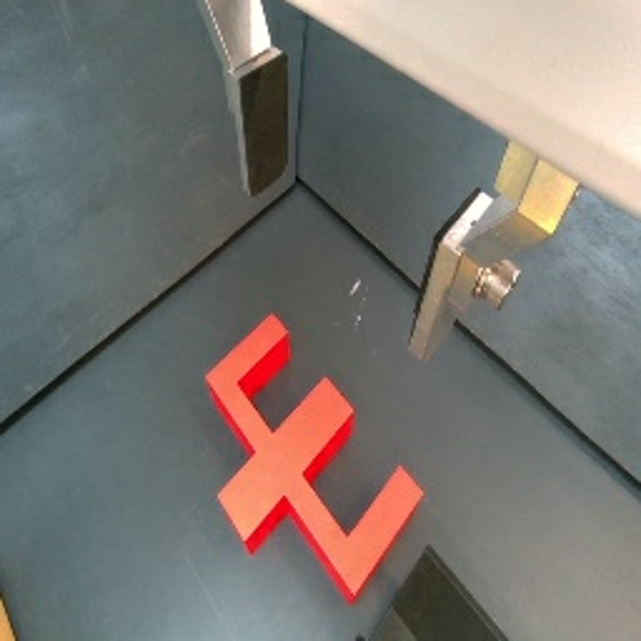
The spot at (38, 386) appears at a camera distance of 0.316 m.
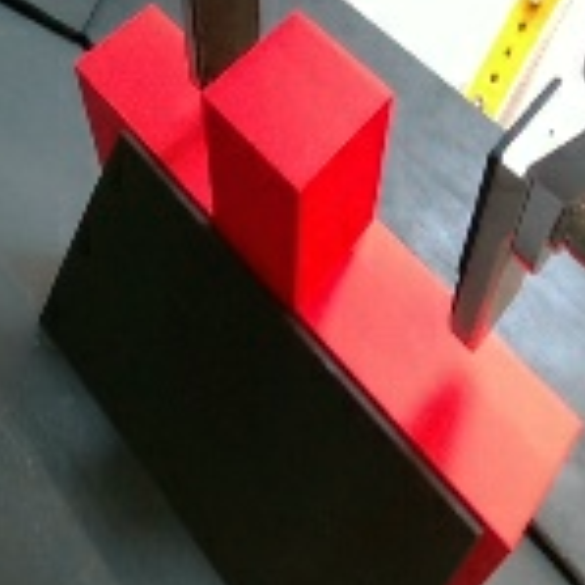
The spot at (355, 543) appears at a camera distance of 0.136 m.
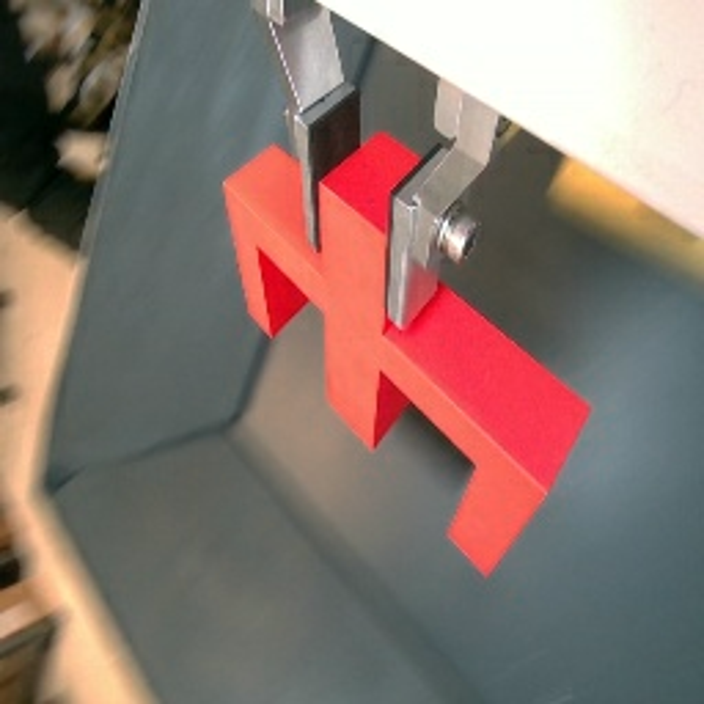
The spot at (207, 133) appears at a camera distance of 0.411 m.
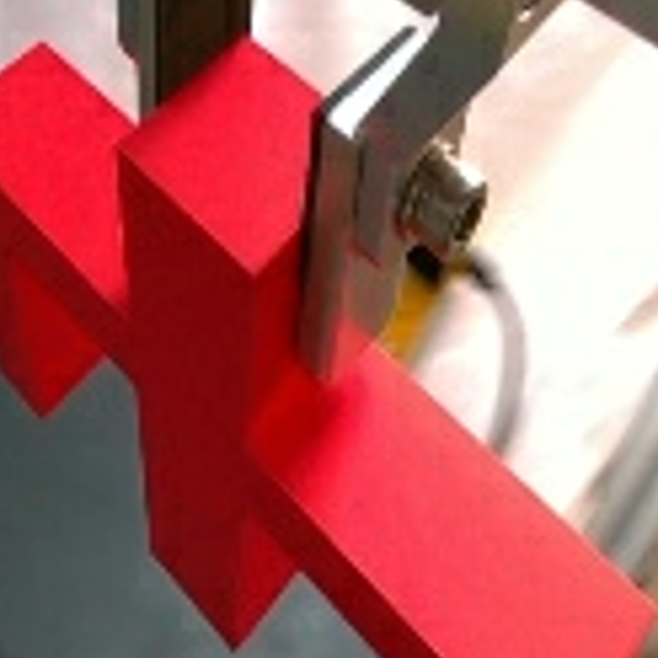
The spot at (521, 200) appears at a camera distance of 0.597 m.
